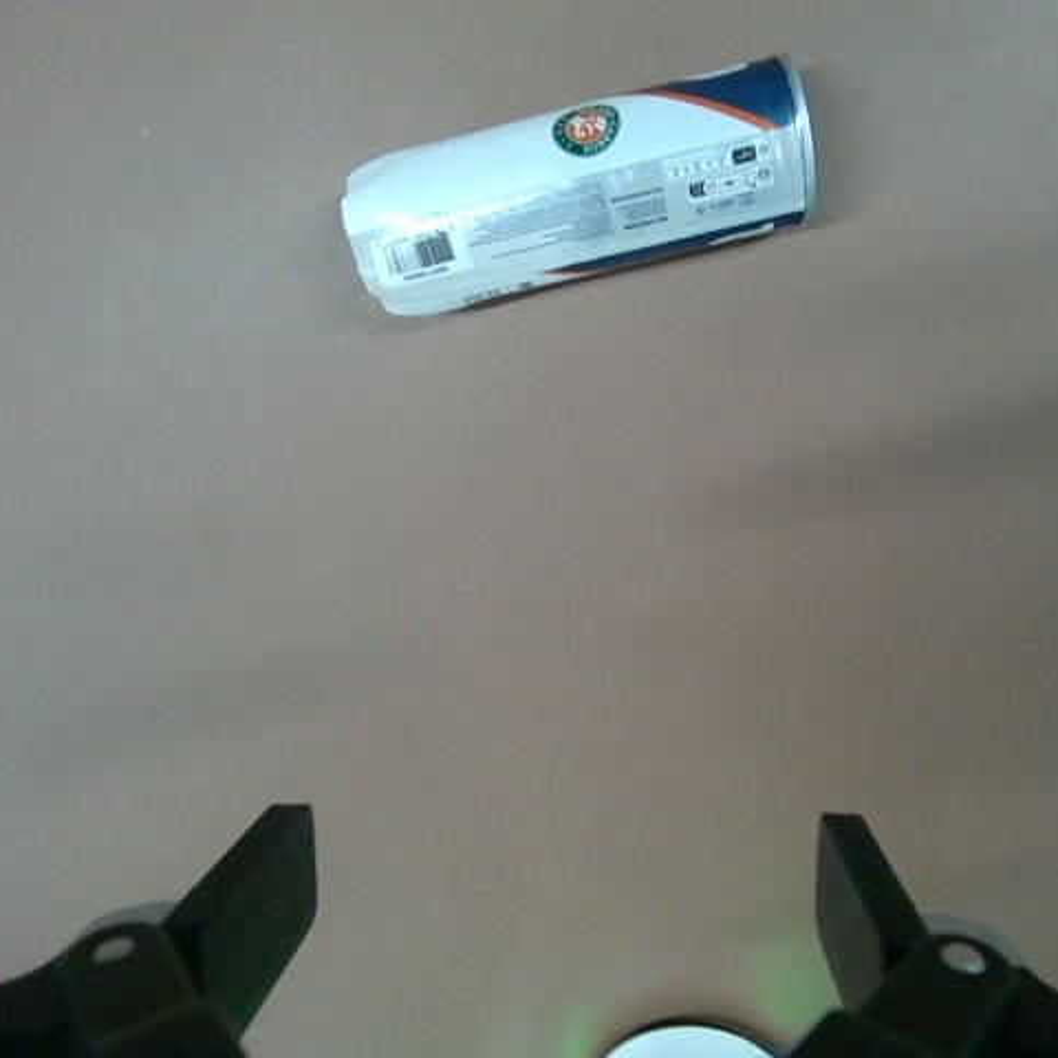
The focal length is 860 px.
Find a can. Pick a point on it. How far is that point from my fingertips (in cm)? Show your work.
Where the fingertips would meet: pixel (568, 861), depth ≈ 16.4 cm
Can: pixel (695, 164), depth ≈ 36.6 cm
Ahead = object depth - fingertip depth = 36.6 - 16.4 = 20.2 cm
Right of the fingertips ≈ 4.2 cm
Down from the fingertips ≈ -22.3 cm
Total distance = √(ahead² + right² + down²) = √(20.2² + 4.2² + (-22.3)²) = 30.4 cm
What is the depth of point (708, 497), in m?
0.487
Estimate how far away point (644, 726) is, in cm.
53.5
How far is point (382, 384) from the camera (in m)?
0.473
